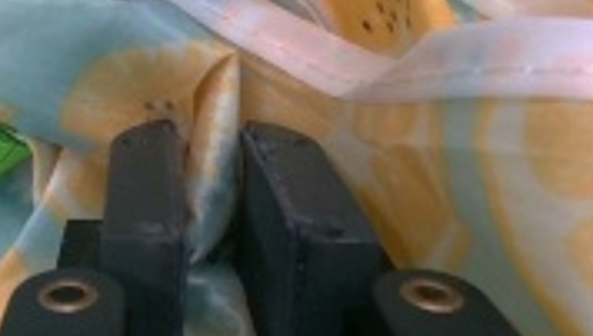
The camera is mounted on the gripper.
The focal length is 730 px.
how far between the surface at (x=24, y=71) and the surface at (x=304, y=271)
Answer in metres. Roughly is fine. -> Somewhere around 0.04 metres.
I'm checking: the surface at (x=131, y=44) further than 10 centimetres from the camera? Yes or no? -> no
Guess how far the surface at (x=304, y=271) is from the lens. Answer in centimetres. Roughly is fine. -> Estimated at 7 centimetres.
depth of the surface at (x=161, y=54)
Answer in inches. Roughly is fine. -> About 3 inches.
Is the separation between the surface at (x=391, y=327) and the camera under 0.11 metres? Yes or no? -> yes
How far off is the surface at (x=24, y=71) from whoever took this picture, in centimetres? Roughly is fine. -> It's about 8 centimetres away.
